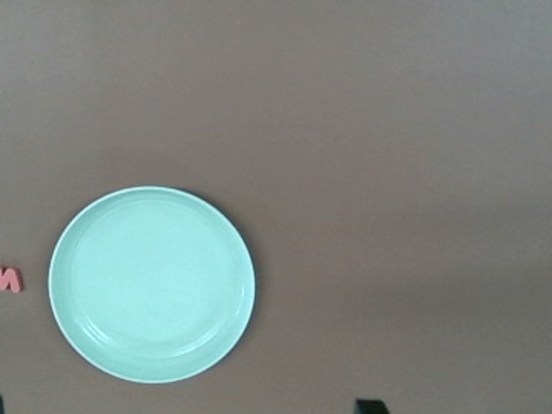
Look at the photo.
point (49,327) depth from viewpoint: 23.2 inches.
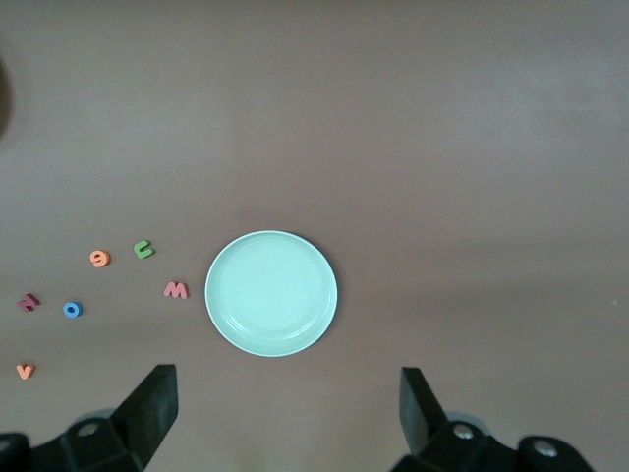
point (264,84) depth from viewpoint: 21.3 inches.
